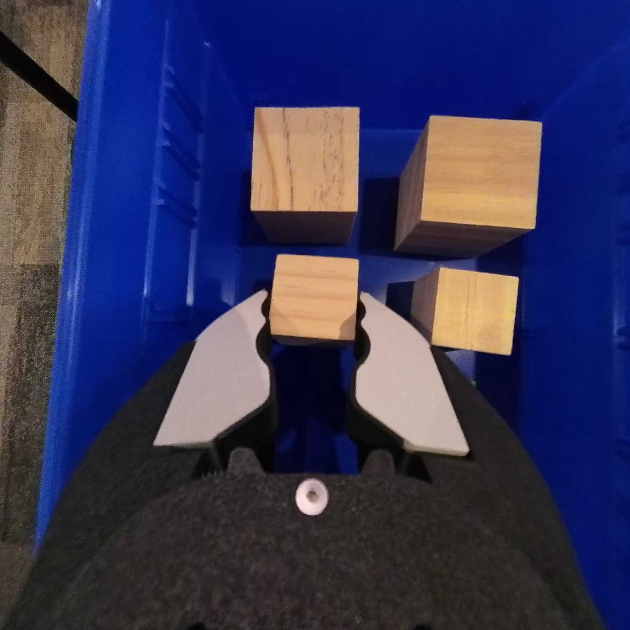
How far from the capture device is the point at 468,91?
5.80 inches

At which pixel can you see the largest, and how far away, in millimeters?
(477, 174), 121 millimeters

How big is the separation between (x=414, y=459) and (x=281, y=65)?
0.614 feet

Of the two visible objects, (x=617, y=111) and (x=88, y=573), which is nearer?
(x=88, y=573)

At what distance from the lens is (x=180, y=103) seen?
0.112 meters

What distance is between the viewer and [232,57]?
5.35 inches

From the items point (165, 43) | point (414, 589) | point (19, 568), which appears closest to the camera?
point (414, 589)

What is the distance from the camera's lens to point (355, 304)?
118 mm

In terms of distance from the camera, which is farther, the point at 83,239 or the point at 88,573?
the point at 83,239

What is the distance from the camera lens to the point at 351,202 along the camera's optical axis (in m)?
0.123

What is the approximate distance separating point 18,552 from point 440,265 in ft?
5.279

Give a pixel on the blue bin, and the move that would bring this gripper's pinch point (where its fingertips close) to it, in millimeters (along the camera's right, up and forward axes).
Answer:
[112, 238], offset (-64, 15, -59)

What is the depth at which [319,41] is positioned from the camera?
0.417ft

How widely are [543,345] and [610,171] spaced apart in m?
0.089

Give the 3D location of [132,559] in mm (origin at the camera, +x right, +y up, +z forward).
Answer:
(-29, -38, 41)

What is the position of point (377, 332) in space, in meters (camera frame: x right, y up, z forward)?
(0.023, -0.007, 0.098)

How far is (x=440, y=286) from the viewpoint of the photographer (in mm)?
130

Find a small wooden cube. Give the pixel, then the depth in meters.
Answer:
(314, 296), 0.119 meters

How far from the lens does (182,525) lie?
45 mm
